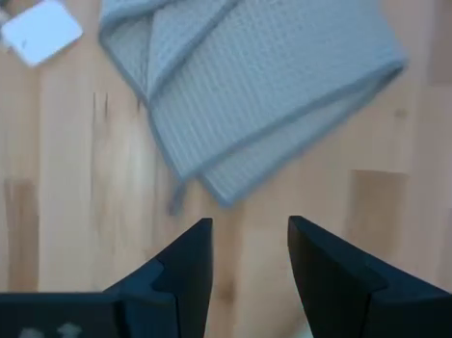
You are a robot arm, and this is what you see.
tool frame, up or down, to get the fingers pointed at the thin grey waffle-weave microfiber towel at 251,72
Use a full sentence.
To aim directly at the thin grey waffle-weave microfiber towel at 251,72, the end effector must shift, in its own frame, up.

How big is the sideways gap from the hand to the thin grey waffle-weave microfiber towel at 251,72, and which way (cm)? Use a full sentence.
The lateral shift required before the jaws line up with the thin grey waffle-weave microfiber towel at 251,72 is 1.4 cm right.

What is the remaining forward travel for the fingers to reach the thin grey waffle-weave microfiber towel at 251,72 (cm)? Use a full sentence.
In the pointing direction, the distance still to close between the jaws and the thin grey waffle-weave microfiber towel at 251,72 is 16.8 cm.

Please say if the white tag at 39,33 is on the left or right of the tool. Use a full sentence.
Aligning the TCP with the white tag at 39,33 requires a shift to the left.

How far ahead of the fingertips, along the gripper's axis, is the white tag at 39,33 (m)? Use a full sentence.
The white tag at 39,33 lies ahead of the gripper tips, along the gripper axis, by 0.168 m.

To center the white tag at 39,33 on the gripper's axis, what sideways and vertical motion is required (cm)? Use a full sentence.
The alignment correction needed for the white tag at 39,33 in gripper coordinates is 15.3 cm left and 7.8 cm up.

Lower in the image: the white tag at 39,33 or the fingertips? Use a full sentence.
In the image, the fingertips appear lower than the white tag at 39,33.

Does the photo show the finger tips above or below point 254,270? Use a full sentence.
The finger tips appear above point 254,270 in the photo.

